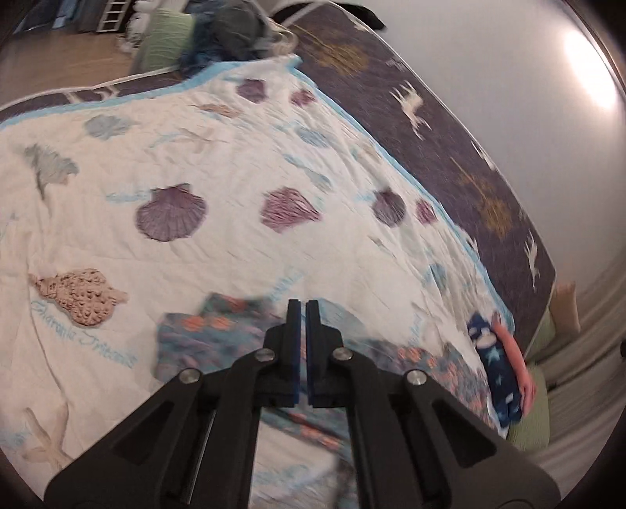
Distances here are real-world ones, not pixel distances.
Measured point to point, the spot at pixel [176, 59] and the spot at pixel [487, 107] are 129 cm apart.
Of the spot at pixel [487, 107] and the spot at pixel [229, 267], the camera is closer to the spot at pixel [229, 267].
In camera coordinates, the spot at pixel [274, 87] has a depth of 65 cm.
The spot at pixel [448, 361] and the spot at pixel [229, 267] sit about 36 cm from each other.
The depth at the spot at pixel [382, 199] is 61 cm.
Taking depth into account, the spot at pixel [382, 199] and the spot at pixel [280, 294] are 45 cm apart.
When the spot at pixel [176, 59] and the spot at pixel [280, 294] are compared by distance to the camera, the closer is the spot at pixel [280, 294].
